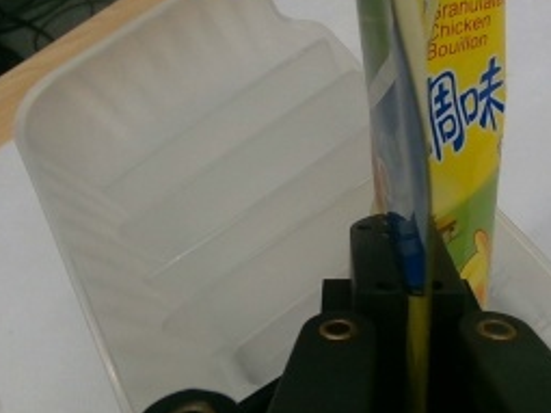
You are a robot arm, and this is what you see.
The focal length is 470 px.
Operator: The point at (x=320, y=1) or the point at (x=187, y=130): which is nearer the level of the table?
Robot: The one that's lower is the point at (x=320, y=1).
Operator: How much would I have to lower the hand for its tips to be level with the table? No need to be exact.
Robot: The tool tip's height over the table is 12 centimetres.
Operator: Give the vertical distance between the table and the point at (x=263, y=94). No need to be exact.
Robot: The point at (x=263, y=94) is 2 centimetres above the table.
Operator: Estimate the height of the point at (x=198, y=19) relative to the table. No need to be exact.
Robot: Relative to the table, the height of the point at (x=198, y=19) is 8 centimetres.
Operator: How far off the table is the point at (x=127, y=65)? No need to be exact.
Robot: Measured up from the table, the point at (x=127, y=65) is at 8 centimetres.
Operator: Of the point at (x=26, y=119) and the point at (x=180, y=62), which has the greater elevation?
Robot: Of the point at (x=26, y=119) and the point at (x=180, y=62), the point at (x=26, y=119) is higher.
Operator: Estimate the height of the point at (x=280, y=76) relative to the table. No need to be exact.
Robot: The point at (x=280, y=76) is 3 centimetres above the table.
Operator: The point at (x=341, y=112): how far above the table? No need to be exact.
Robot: Measured up from the table, the point at (x=341, y=112) is at 0 centimetres.
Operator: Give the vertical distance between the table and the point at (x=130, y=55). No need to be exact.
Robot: The point at (x=130, y=55) is 8 centimetres above the table.
